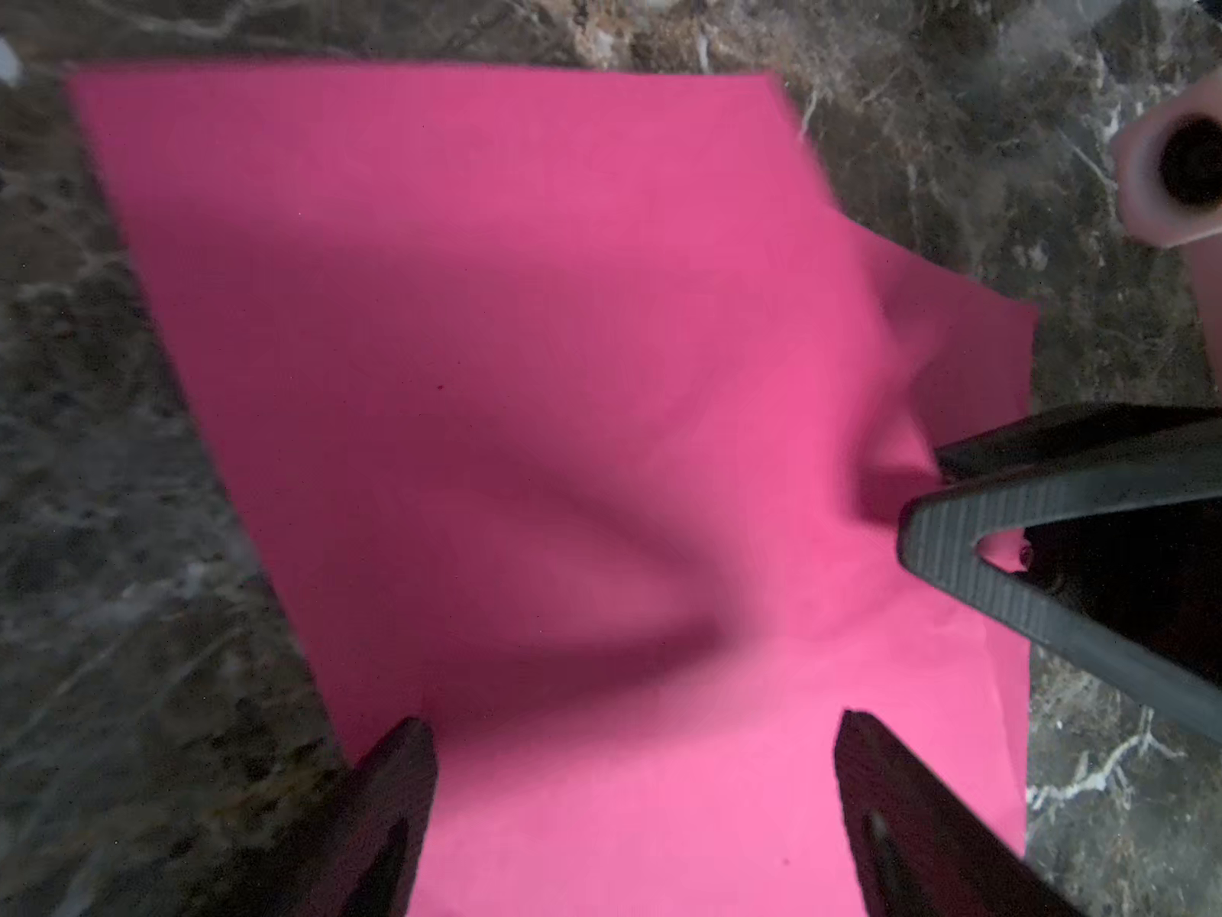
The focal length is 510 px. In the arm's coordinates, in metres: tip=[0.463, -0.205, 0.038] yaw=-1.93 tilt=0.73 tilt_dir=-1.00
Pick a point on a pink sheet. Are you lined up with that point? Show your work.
Pink sheet: at (557, 387)
Spot straight below the gripper: (590, 703)
Gap right in the picture ≈ -0.010 m
Gap up in the picture ≈ 0.063 m
Picture right, in the arm's axes = (cos(yaw), sin(yaw)) = (cos(-1.93), sin(-1.93)) = (-0.352, -0.936)
Picture up, in the arm's axes = (-sin(yaw), cos(yaw)) = (0.936, -0.352)
Move = gap right * picture right + gap up * picture up = -0.010 * (-0.352, -0.936) + 0.063 * (0.936, -0.352) = (0.062, -0.013) m
Target = tip + move = (0.463, -0.205) + (0.062, -0.013) = (0.525, -0.218) m
Length of the move = sqrt(0.062^2 + (-0.013)^2) = 0.063 m
Lined up (within 0.02 m)? 0.063 >= 0.02, so no
